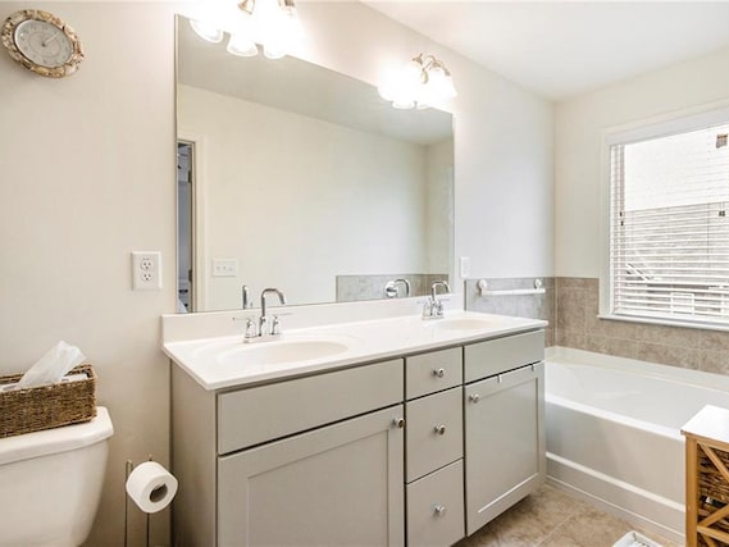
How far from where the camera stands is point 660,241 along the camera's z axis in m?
2.46

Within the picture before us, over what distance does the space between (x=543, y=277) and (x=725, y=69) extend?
1.54 meters

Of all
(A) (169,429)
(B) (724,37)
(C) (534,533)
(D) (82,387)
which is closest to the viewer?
(D) (82,387)

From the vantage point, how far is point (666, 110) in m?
2.39

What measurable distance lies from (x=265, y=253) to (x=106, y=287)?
0.55m

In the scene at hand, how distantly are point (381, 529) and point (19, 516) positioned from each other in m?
0.94

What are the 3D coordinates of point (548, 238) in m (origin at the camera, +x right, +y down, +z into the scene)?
(1.37, -0.26, 2.91)

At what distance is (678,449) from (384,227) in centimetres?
161

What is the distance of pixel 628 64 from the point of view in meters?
2.35

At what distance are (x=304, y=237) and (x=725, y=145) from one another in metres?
2.42

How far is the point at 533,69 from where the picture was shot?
246cm

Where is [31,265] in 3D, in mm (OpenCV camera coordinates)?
(-966, -22, 1197)

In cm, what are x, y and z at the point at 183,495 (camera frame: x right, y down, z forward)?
(-56, 69, 127)

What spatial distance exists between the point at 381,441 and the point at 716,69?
275cm

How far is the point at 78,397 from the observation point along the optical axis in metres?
1.07

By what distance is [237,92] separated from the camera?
1.58 metres

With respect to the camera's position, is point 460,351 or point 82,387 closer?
point 82,387

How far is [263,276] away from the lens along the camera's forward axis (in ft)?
5.30

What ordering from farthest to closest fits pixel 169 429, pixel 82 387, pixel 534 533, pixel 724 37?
pixel 724 37 > pixel 534 533 > pixel 169 429 > pixel 82 387

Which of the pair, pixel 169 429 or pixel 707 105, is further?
pixel 707 105

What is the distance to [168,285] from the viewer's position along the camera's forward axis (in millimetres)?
1400

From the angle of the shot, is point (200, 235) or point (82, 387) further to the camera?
point (200, 235)

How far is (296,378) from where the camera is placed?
1.09 metres
